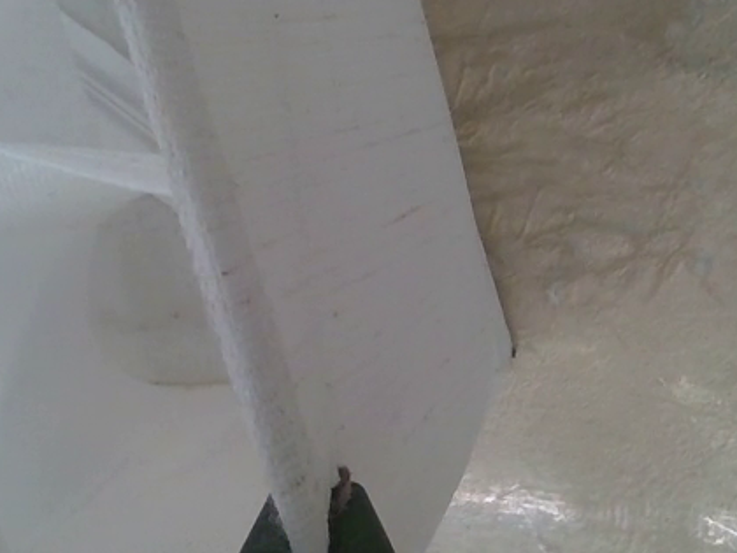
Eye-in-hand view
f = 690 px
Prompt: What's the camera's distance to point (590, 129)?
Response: 150 millimeters

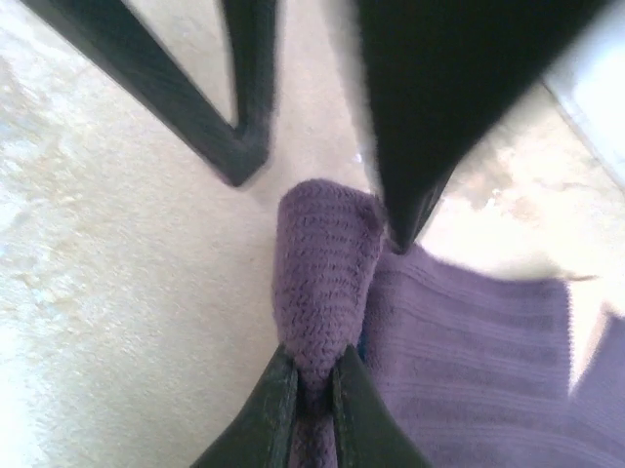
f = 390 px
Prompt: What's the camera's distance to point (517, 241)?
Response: 182 millimeters

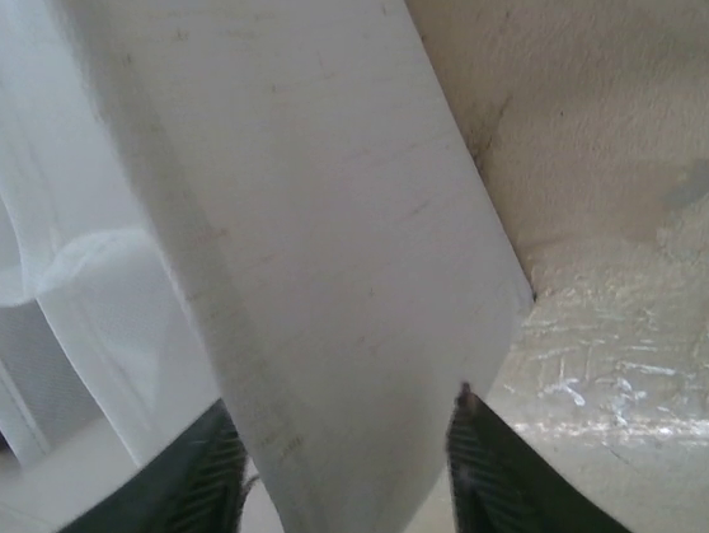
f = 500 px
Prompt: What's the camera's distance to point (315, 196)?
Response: 90 millimeters

